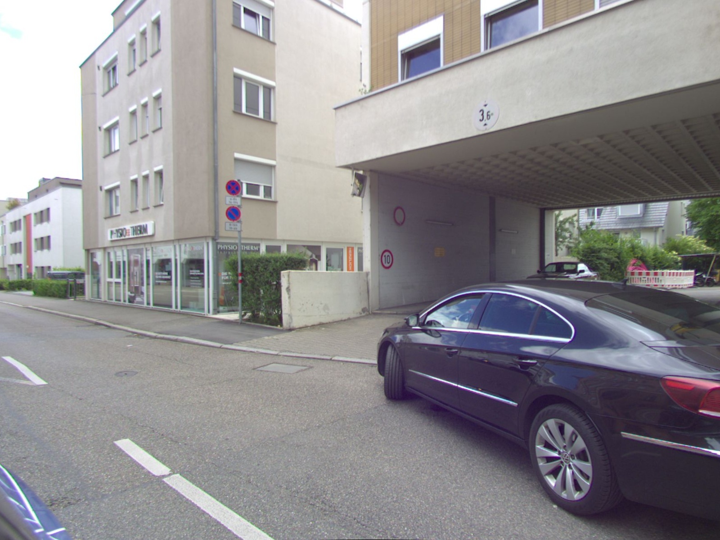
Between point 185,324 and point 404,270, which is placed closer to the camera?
point 185,324

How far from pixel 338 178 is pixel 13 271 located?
65.6 m

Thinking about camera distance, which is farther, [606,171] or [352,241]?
[352,241]

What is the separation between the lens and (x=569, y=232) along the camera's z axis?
24.5 metres

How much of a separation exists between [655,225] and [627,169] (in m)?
33.1

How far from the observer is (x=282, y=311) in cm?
1087

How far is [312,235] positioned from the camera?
1744cm

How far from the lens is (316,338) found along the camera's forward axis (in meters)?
9.74

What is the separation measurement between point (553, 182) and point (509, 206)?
13.4 ft

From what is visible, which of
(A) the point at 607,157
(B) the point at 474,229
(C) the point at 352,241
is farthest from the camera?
(C) the point at 352,241

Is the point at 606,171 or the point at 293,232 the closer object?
the point at 606,171

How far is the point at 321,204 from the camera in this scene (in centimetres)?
1775

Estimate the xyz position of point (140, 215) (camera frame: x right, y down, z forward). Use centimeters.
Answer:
(-877, -213, 1827)

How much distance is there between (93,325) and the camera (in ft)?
46.8

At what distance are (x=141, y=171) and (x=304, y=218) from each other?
6.93 meters

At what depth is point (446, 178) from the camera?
13951 mm

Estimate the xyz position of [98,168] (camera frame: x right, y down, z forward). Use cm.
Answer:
(-1250, -473, 2194)

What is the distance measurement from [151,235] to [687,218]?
45.6 meters

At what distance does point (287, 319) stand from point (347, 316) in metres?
1.89

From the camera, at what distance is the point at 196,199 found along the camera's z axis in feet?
49.1

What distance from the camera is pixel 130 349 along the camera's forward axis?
926cm

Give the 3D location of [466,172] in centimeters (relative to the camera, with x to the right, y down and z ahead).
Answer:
(310, -278, 1298)

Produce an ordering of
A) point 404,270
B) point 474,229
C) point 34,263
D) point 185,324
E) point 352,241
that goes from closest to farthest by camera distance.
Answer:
point 185,324, point 404,270, point 474,229, point 352,241, point 34,263
